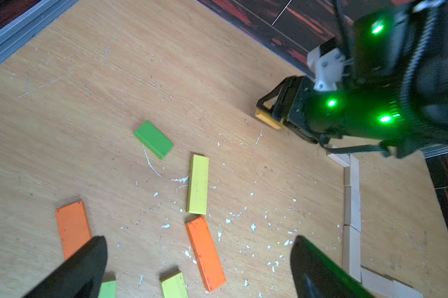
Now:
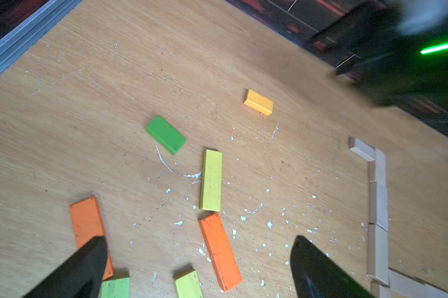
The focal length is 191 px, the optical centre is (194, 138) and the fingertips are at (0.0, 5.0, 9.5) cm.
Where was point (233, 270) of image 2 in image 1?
[218, 272]
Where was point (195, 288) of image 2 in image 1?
[180, 289]
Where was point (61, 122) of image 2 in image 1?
[48, 125]
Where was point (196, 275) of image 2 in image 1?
[182, 277]
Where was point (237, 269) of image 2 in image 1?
[221, 270]
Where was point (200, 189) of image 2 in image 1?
[187, 193]
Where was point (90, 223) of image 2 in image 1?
[77, 227]
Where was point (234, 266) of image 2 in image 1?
[219, 267]
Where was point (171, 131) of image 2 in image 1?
[160, 137]
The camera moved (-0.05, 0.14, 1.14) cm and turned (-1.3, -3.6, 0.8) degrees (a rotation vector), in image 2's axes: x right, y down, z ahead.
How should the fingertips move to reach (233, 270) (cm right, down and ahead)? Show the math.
Same point in image 1: (218, 272)
Lens distortion: small
Without the rotation = (218, 272) rotated by (1.3, 3.6, -0.8) degrees = (232, 267)
Parallax in y = 267 − 270 = -3 px, too small to triangulate
Depth by eye ≈ 25.9 cm
Right of the camera ≈ 5.4 cm
Down from the camera ≈ 16.9 cm
From the fingertips = (right, down, depth) − fingertips = (5.4, 16.9, 25.9) − (0.0, 5.0, 9.5) = (5.4, 11.9, 16.4) cm
Would closing now pinch that exact spot? no
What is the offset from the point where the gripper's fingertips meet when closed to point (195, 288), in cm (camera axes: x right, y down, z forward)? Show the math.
Same point in image 1: (180, 289)
Lens distortion: small
Without the rotation = (180, 289) rotated by (1.3, 3.6, -0.8) degrees = (194, 282)
Parallax in y = 282 − 288 = -6 px, too small to triangulate
Depth by eye ≈ 24.0 cm
Right of the camera ≈ 0.1 cm
Down from the camera ≈ 17.8 cm
From the fingertips = (right, down, depth) − fingertips = (0.1, 17.8, 24.0) − (0.0, 5.0, 9.5) = (0.1, 12.8, 14.5) cm
Would closing now pinch that exact spot? no
